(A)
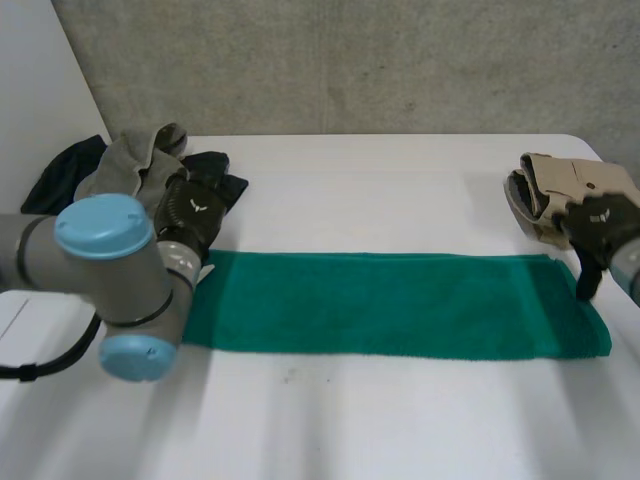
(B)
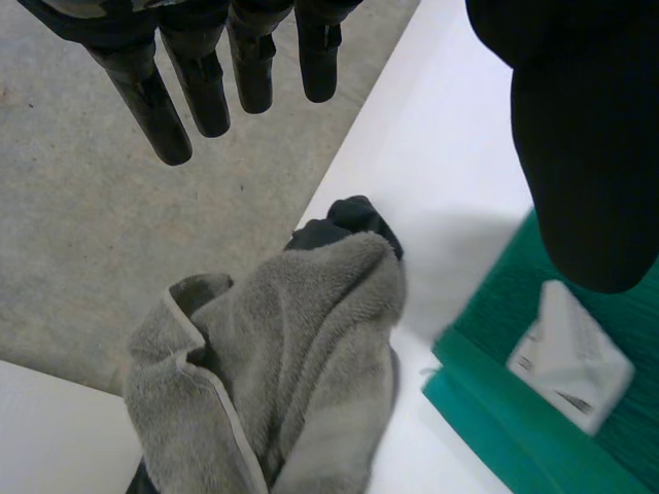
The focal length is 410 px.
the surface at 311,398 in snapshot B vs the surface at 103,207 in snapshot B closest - The surface at 311,398 in snapshot B
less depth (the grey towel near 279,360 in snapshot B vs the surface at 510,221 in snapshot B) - The surface at 510,221 in snapshot B
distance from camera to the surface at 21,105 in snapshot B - 0.496 metres
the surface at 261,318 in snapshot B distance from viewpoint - 0.294 metres
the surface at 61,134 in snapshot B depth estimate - 0.515 metres
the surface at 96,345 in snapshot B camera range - 0.581 metres
